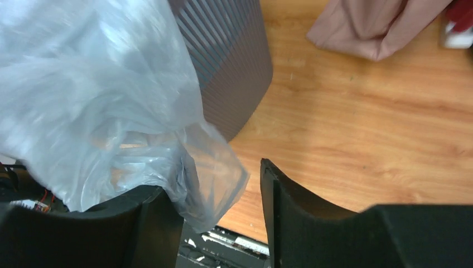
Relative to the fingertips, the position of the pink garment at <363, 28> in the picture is higher.
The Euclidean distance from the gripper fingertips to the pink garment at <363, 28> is 0.296 m.
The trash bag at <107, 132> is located 0.068 m from the end effector's fingertips.
